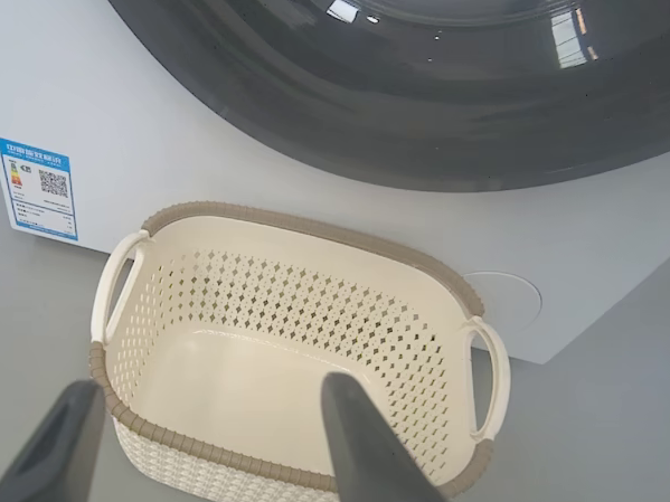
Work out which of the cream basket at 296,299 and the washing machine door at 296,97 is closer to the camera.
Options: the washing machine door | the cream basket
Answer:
the washing machine door
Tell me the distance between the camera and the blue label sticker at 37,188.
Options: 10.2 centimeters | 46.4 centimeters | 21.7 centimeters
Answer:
46.4 centimeters
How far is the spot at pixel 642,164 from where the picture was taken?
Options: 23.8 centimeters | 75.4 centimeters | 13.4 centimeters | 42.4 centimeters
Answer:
42.4 centimeters
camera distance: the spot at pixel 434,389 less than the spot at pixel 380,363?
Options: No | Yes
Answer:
Yes
